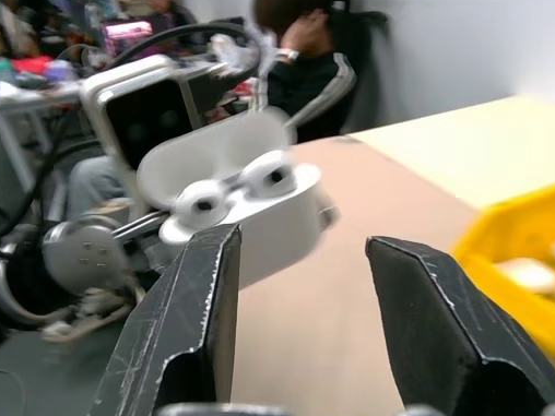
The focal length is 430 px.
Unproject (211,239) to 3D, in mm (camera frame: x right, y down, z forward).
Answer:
(-12, 6, 79)

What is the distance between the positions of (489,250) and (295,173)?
0.932ft

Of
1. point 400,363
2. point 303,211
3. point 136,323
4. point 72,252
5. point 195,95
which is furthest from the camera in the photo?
point 72,252

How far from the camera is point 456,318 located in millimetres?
64

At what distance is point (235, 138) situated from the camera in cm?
15.1

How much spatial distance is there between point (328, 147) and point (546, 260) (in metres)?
0.44

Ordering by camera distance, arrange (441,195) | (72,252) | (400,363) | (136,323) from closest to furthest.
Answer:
(136,323) → (400,363) → (72,252) → (441,195)

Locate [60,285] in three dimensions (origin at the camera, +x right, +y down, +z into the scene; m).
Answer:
(-0.153, 0.055, 0.301)

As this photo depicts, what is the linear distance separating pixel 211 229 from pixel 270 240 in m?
0.06

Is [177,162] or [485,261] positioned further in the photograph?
[485,261]

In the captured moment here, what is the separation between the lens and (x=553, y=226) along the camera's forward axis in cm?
38.3

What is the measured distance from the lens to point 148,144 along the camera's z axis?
0.672ft

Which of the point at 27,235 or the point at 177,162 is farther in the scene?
the point at 27,235

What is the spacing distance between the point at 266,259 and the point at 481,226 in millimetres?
265

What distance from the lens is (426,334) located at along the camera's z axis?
0.07 metres

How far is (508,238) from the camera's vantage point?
1.202 feet

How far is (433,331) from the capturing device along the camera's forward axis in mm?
69

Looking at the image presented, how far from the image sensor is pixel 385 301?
9.2 centimetres

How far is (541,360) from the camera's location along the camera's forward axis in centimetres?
5.9

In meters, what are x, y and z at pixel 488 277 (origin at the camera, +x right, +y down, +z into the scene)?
(0.167, 0.055, 0.339)

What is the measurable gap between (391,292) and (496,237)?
0.32 meters

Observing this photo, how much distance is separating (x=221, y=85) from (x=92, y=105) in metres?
0.07

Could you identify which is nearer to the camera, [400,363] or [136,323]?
[136,323]
